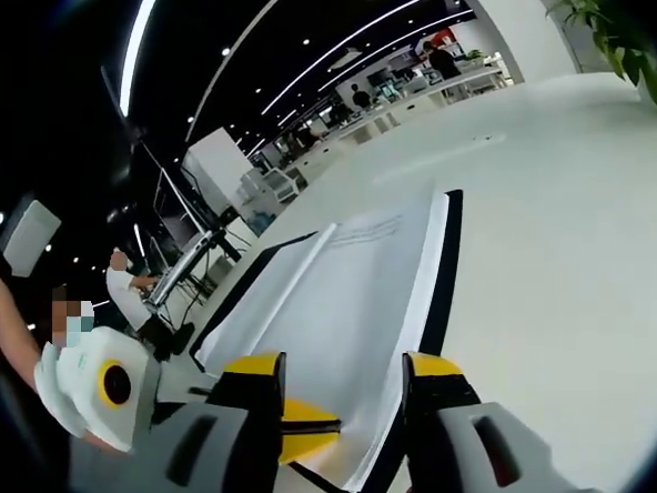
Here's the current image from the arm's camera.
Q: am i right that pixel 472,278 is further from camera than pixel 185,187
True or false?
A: False.
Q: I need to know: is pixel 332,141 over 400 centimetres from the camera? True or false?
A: False.
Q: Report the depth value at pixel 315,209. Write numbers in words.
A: Fifty-eight centimetres.
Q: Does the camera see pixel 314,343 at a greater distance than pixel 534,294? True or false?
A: True.
